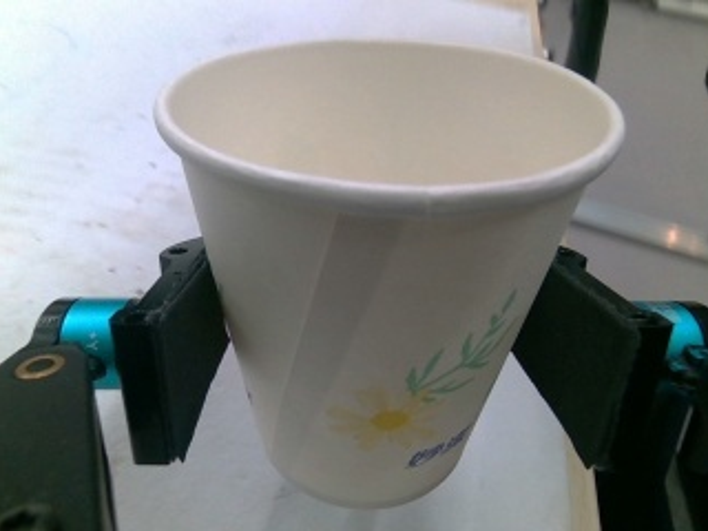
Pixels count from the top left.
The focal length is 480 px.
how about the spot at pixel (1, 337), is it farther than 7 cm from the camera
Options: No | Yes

Yes

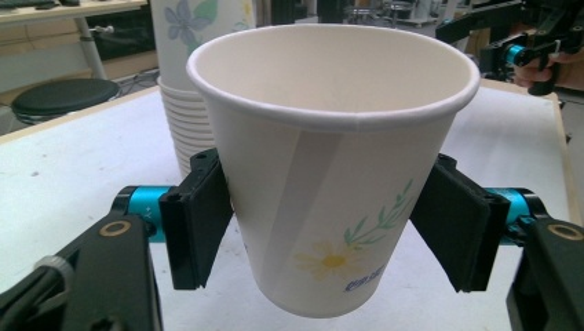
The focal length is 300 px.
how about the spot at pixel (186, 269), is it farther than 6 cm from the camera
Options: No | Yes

Yes

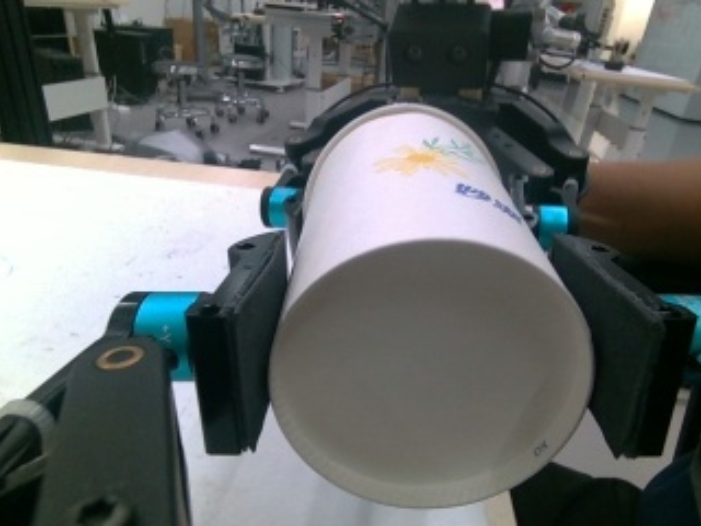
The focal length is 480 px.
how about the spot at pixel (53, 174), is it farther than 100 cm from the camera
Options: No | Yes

No

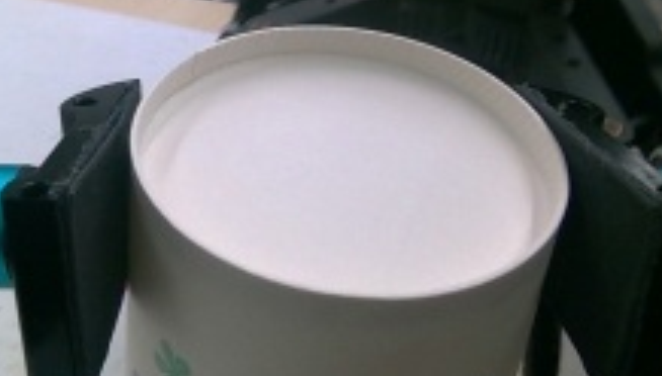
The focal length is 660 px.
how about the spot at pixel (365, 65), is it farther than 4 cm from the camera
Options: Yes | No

Yes

